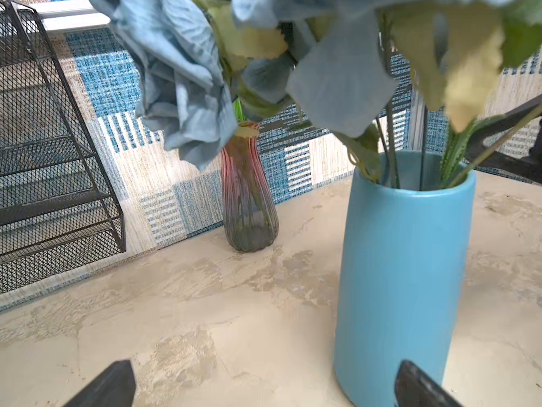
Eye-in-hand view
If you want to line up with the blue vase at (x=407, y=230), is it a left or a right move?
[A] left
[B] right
B
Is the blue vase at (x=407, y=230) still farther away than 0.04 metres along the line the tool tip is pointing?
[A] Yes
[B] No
A
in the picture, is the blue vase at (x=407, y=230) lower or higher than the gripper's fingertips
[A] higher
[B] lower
A
